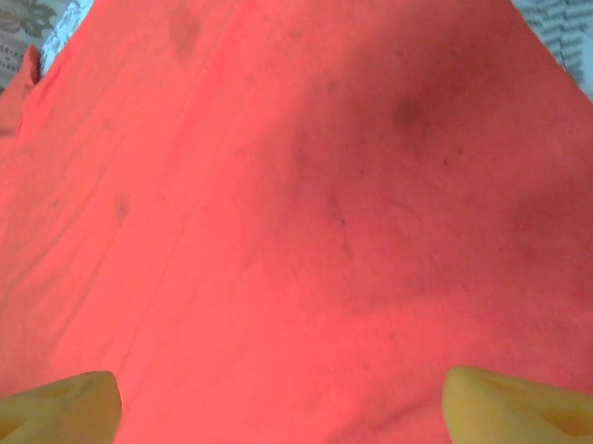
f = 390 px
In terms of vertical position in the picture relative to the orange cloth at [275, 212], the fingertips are further down.
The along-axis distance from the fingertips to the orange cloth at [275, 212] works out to 140 mm.
